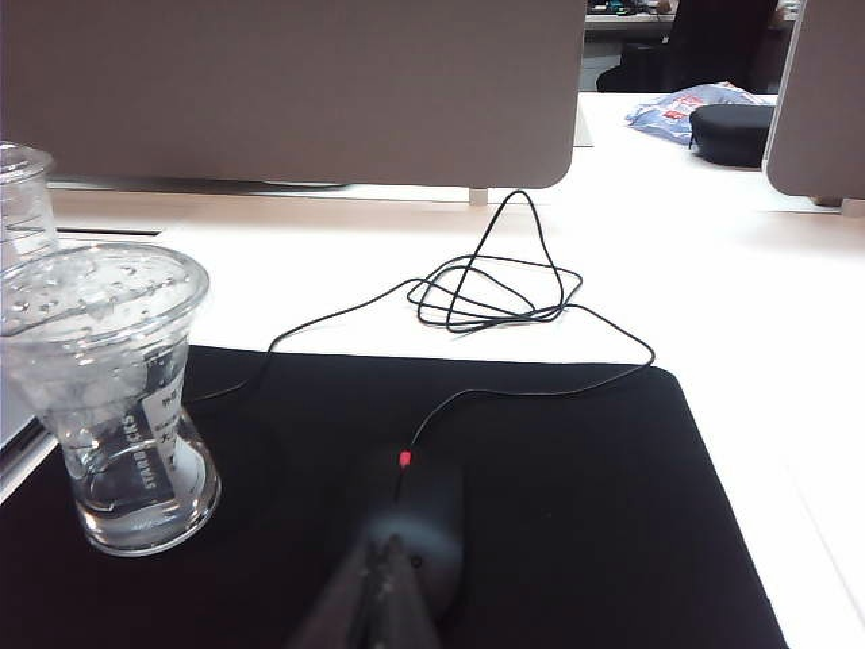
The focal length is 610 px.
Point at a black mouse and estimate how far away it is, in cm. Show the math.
Location: (403, 492)
Edges: (348, 532), (461, 532)
Size in the image = 461 - 348 = 113 px
Real size ≈ 4.8 cm
Distance = focal length * real size / size in the image = 610 * 4.8 / 113 = 25.9 cm
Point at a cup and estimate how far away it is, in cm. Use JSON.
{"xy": [97, 317], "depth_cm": 22.3}
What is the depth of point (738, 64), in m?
2.577
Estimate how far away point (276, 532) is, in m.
0.291
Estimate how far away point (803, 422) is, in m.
0.362
